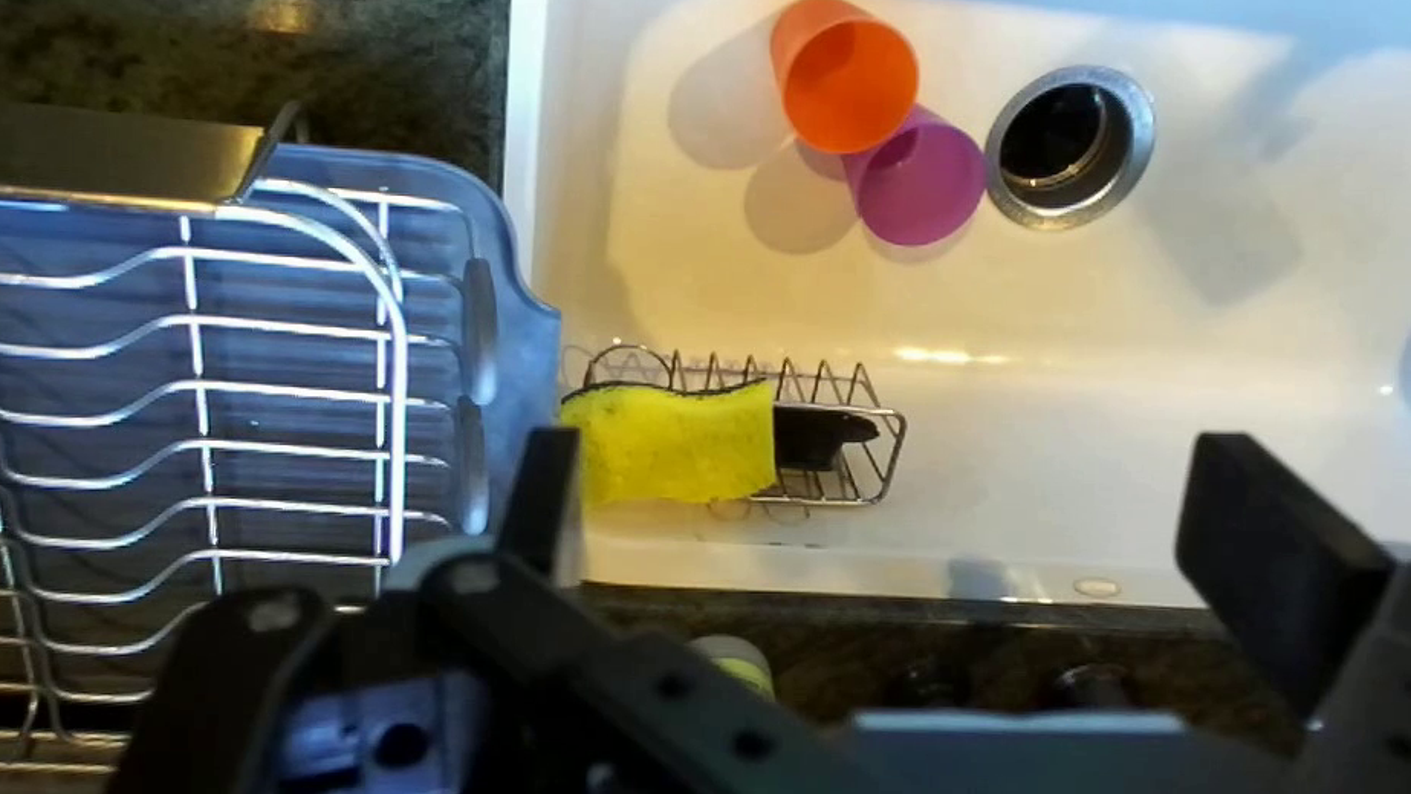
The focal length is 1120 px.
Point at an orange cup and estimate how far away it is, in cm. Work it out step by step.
Pixel: (846, 61)
Endpoints: (778, 87), (913, 55)
Size in pixels = sqrt((913 - 778)**2 + (87 - 55)**2) = 139 px
Actual size ~ 7.7 cm
Depth = focal length * actual size / size in pixels = 1120 * 7.7 / 139 = 62.0 cm
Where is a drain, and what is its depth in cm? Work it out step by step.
Pixel: (1069, 143)
Endpoints: (1070, 68), (1070, 227)
Size in pixels = 227 - 68 = 159 px
Actual size ~ 10.2 cm
Depth = focal length * actual size / size in pixels = 1120 * 10.2 / 159 = 71.8 cm
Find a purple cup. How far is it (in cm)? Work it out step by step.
Pixel: (913, 176)
Endpoints: (862, 218), (976, 142)
Size in pixels = sqrt((976 - 862)**2 + (218 - 142)**2) = 137 px
Actual size ~ 7.5 cm
Depth = focal length * actual size / size in pixels = 1120 * 7.5 / 137 = 61.3 cm
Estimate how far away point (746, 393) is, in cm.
65.2
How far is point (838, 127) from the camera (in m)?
0.62
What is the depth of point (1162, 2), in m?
0.66
